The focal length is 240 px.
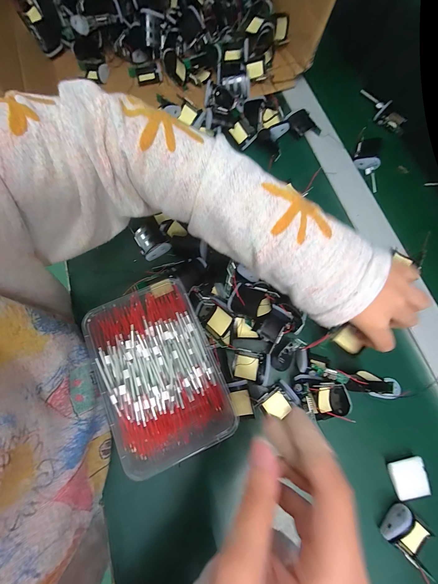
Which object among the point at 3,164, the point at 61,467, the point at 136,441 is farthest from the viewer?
the point at 136,441

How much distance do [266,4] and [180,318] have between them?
52.8 cm

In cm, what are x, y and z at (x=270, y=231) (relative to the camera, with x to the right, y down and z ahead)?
(4.0, -4.7, 19.1)

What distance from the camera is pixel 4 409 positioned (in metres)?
0.167

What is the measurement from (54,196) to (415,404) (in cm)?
40.8

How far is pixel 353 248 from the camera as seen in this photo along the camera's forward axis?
195 millimetres

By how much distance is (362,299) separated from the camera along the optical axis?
196 millimetres

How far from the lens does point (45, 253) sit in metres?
0.231

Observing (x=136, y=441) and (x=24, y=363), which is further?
(x=136, y=441)

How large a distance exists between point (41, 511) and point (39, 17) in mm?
696

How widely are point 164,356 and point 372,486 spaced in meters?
0.267

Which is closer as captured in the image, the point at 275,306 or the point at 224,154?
the point at 224,154

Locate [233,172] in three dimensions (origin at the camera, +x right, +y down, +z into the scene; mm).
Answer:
(11, -89, 182)

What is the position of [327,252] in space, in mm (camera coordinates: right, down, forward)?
(84, -31, 189)

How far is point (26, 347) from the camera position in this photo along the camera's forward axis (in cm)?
20.2

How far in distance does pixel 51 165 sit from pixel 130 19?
0.448 meters

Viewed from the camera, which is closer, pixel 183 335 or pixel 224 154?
pixel 224 154

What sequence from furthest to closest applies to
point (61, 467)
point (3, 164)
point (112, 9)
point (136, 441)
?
point (112, 9) > point (136, 441) > point (61, 467) > point (3, 164)

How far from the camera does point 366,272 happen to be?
7.67 inches

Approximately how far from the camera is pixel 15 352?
0.196 m

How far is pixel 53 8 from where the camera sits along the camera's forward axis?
39.7cm

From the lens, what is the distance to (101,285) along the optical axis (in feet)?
1.112

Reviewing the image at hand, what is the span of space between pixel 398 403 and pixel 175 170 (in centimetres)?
33.9
